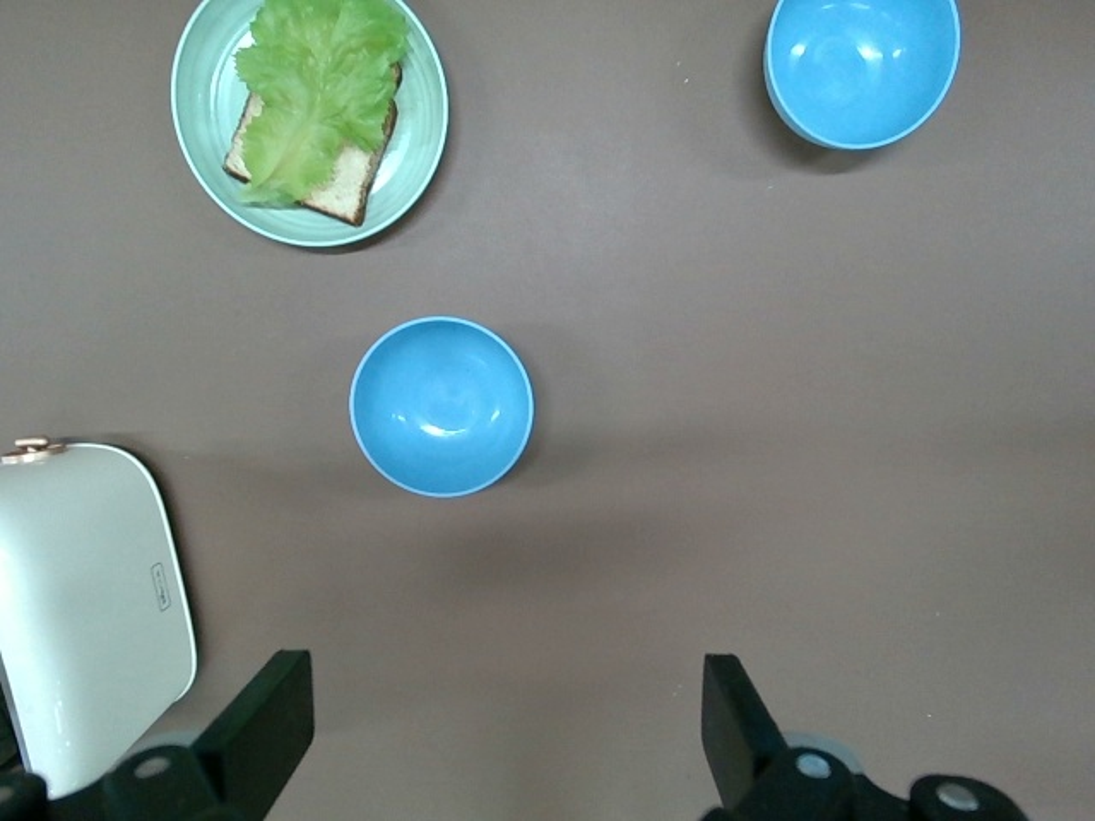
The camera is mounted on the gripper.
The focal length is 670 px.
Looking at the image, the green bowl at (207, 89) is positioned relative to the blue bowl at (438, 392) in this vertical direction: up.
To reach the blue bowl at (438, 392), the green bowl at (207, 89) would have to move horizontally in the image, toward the right.
